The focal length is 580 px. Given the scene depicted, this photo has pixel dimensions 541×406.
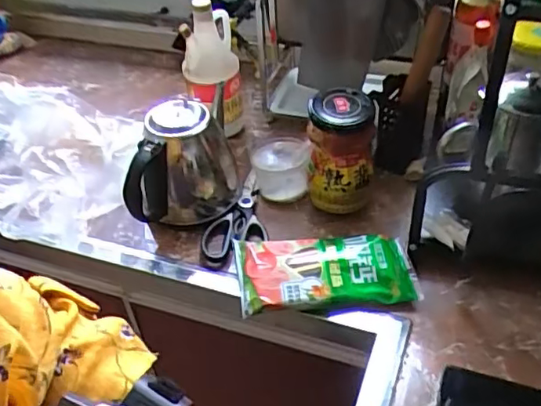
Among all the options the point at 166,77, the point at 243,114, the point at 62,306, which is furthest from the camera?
the point at 166,77

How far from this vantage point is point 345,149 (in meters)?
0.72

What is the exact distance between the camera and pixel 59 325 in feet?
1.15

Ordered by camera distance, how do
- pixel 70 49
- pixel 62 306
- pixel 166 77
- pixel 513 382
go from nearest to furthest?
pixel 62 306 → pixel 513 382 → pixel 166 77 → pixel 70 49

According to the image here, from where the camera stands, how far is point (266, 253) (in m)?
0.71

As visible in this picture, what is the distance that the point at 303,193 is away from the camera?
823 millimetres

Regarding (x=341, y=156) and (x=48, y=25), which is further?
(x=48, y=25)

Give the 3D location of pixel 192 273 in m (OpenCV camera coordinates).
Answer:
(-0.099, 0.090, 0.732)

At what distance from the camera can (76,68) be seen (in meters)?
1.17

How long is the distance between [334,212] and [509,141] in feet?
0.78

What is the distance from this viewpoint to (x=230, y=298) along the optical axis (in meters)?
0.71

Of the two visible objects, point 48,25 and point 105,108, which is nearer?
point 105,108

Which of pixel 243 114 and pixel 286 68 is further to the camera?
pixel 286 68

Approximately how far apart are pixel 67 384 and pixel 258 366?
47.8 centimetres

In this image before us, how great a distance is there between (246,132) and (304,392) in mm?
430

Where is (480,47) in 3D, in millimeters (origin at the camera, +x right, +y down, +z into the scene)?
(289, -215, 793)

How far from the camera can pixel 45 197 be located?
776 mm

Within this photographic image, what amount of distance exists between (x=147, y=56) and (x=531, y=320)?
0.91 metres

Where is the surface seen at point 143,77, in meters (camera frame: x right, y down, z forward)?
(-0.251, -0.248, 1.141)

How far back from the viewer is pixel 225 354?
0.81 m

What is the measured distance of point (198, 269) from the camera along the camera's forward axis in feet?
2.43

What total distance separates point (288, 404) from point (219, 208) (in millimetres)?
291

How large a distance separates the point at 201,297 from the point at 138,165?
0.612ft
